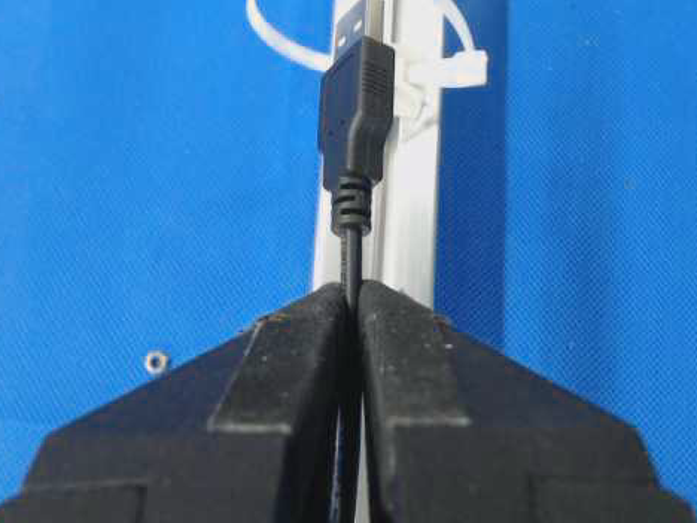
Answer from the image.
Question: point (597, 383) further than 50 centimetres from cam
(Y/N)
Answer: N

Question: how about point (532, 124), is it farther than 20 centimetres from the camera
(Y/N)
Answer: Y

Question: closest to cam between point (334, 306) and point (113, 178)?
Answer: point (334, 306)

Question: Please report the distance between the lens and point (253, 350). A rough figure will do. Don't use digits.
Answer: twelve centimetres

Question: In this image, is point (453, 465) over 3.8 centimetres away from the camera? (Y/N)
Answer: Y

